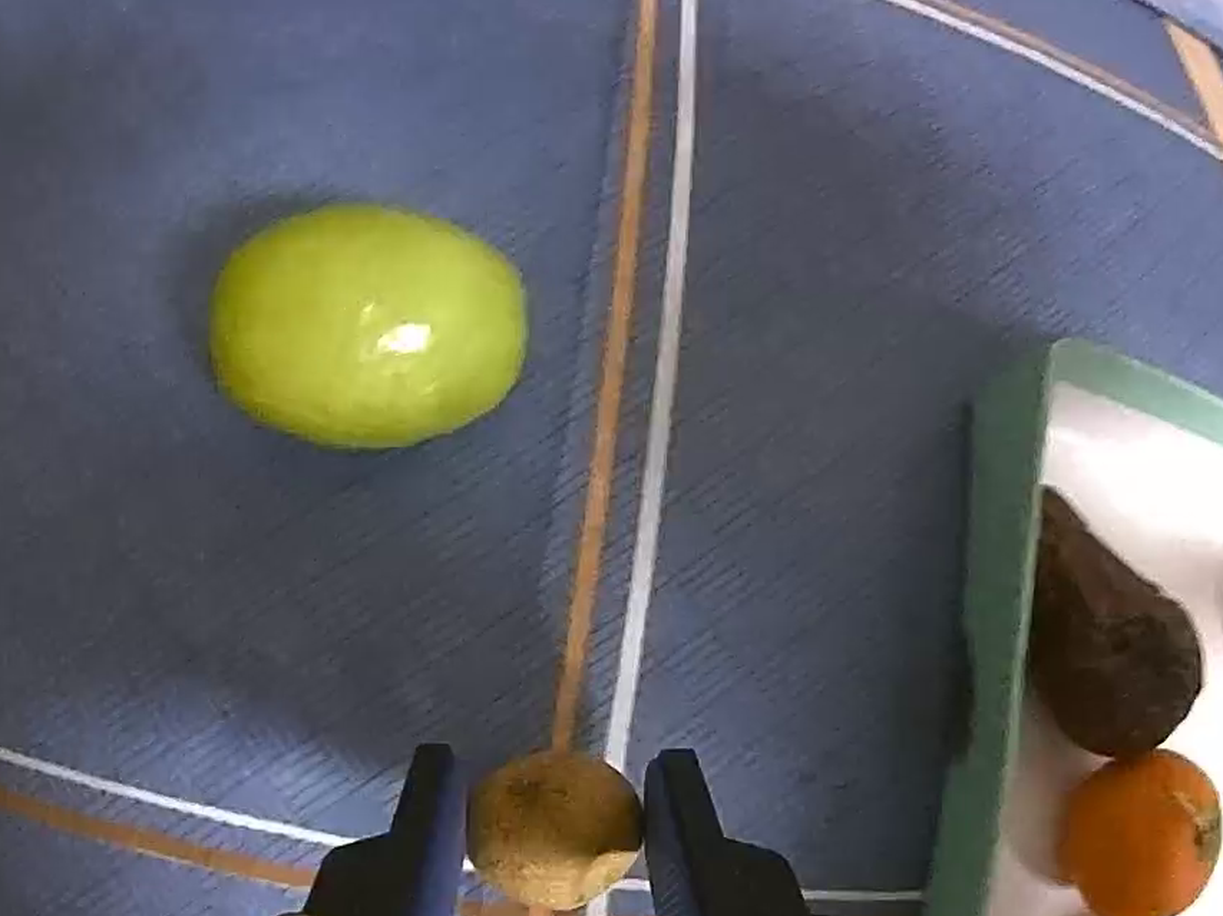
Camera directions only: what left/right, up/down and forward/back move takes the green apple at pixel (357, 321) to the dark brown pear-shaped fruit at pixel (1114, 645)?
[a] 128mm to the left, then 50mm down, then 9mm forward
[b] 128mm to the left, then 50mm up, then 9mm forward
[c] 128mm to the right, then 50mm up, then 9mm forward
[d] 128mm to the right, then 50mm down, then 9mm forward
d
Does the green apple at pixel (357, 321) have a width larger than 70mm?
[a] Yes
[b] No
b
